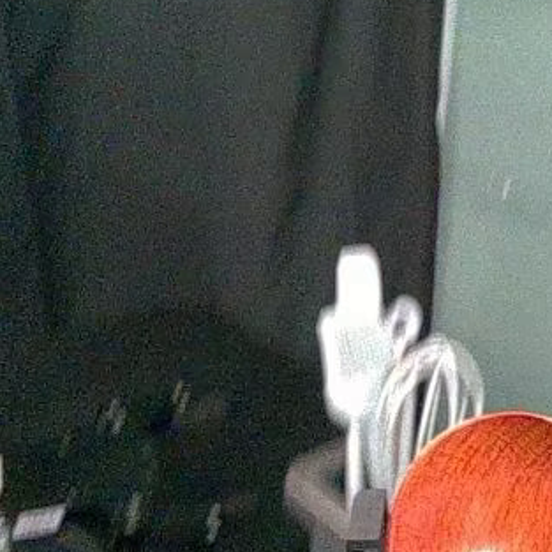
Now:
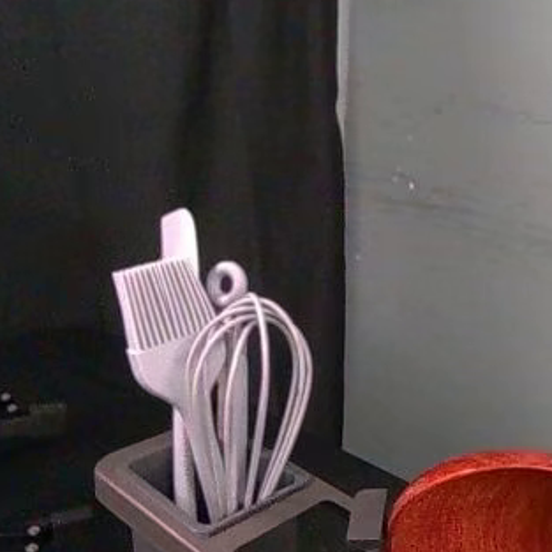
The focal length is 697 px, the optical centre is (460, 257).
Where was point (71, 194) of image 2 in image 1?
[194, 185]
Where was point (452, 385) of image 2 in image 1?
[532, 381]
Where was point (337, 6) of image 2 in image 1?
[444, 12]
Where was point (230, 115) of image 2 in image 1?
[338, 114]
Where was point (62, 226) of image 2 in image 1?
[185, 213]
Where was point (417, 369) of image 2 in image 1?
[498, 363]
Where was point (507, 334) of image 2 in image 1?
out of view
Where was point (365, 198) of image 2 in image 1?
[459, 197]
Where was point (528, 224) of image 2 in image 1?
out of view
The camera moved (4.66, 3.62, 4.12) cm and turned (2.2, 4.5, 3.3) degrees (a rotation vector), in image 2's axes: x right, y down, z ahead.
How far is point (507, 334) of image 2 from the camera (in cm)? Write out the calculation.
Same point in image 1: out of view, so can't triangulate
Depth by eye ≈ 86.3 cm
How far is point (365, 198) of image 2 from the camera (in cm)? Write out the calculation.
Same point in image 1: (459, 197)
Lens distortion: small
Corrected for the turn = (459, 197) rotated by (-2.2, -4.5, -3.3) degrees = (402, 225)
Disparity in x = 402 − 365 = 37 px
Pixels from centre = 402 − 460 = -58 px
Depth = (focal length × move right − pixels from centre × move ahead) ÷ disparity = (697 × 4.66 − (-58) × 4.12) ÷ 37 = (3248.02 − (-238.96)) ÷ 37 = 3486.98 ÷ 37 = 94.2 cm
